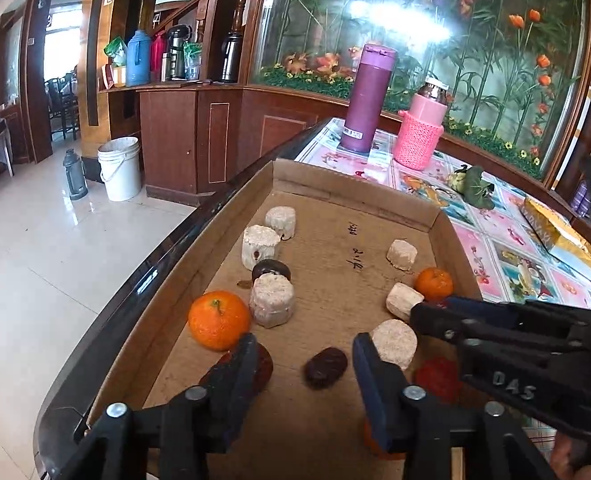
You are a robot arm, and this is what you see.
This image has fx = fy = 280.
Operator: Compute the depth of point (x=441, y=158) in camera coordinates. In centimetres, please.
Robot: 58 cm
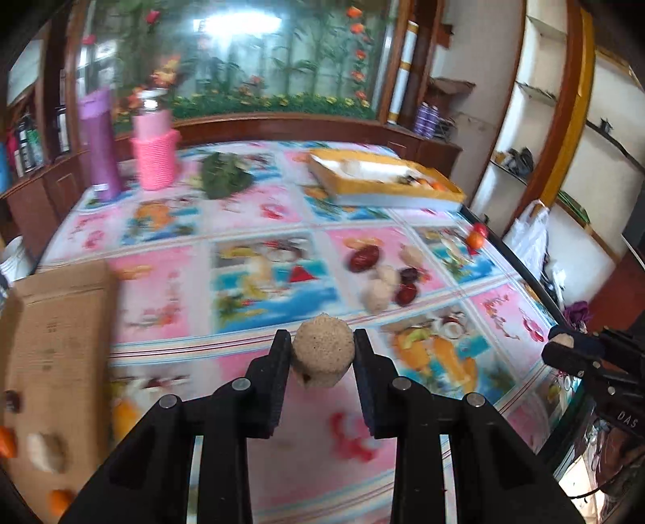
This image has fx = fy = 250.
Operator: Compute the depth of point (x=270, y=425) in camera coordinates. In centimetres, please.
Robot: 7 cm
